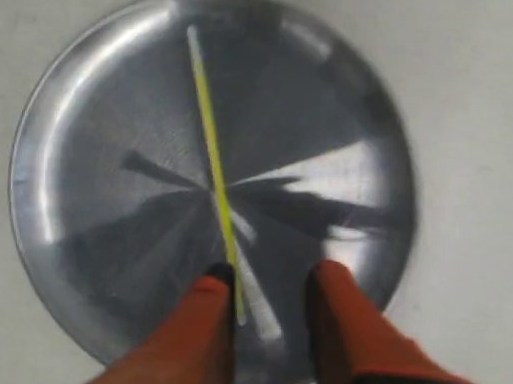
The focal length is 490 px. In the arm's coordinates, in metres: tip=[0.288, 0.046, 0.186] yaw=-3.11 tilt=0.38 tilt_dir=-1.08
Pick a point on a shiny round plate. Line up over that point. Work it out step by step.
Shiny round plate: pixel (115, 227)
Going straight down, the gripper lands at: (322, 215)
Gap right in the picture ≈ -0.133 m
Gap up in the picture ≈ -0.011 m
Picture right, in the arm's axes = (cos(yaw), sin(yaw)) = (cos(-3.11), sin(-3.11)) = (-1.000, -0.032)
Picture up, in the arm's axes = (-sin(yaw), cos(yaw)) = (0.032, -1.000)
Move = gap right * picture right + gap up * picture up = -0.133 * (-1.000, -0.032) + (-0.011) * (0.032, -1.000) = (0.133, 0.015) m
New position = tip + move = (0.288, 0.046) + (0.133, 0.015) = (0.421, 0.061) m
Length of the move = sqrt(0.133^2 + 0.015^2) = 0.134 m
Lined up before the move (within 0.02 m)? 0.134 >= 0.02, so no
